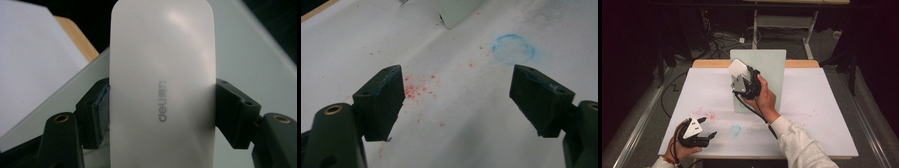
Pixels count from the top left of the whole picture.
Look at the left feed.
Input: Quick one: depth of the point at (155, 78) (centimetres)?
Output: 8.5 centimetres
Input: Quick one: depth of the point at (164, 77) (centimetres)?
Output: 8.5 centimetres
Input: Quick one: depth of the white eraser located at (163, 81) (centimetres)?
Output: 8.5 centimetres
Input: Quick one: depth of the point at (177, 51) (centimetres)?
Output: 8.6 centimetres
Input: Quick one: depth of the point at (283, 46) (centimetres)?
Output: 135.4 centimetres
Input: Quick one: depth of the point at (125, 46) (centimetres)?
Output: 8.6 centimetres
